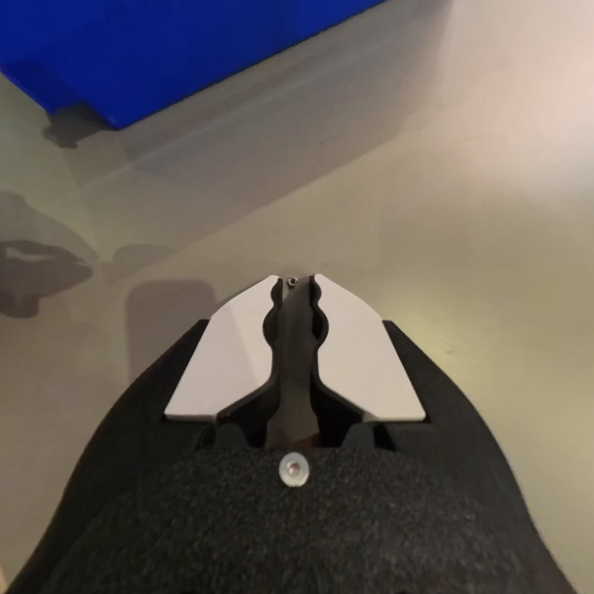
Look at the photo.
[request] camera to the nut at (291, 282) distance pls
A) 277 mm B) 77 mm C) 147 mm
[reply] C
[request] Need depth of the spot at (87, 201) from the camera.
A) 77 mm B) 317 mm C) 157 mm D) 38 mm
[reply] C
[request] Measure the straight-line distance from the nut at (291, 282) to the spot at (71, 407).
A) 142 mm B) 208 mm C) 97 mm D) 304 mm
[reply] A
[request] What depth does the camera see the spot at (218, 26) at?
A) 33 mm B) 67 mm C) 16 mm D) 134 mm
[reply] D
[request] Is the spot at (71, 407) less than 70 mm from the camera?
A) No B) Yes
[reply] A
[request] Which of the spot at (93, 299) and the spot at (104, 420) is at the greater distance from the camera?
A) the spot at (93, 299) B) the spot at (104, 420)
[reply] A
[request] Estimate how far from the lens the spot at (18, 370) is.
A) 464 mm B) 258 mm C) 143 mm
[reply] C
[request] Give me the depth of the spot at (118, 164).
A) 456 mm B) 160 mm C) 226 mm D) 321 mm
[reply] B
